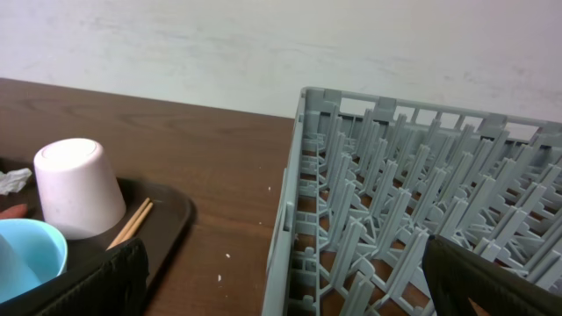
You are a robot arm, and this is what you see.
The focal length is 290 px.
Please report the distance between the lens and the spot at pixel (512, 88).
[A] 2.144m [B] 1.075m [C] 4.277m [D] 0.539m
[D] 0.539m
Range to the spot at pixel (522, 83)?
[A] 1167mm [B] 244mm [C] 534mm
[C] 534mm
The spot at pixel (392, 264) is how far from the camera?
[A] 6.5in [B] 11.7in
[B] 11.7in
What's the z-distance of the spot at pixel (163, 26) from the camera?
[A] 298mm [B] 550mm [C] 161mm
[B] 550mm
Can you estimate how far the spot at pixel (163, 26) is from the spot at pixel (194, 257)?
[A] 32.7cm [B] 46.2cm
[B] 46.2cm
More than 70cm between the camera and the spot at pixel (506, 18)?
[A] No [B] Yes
[A] No
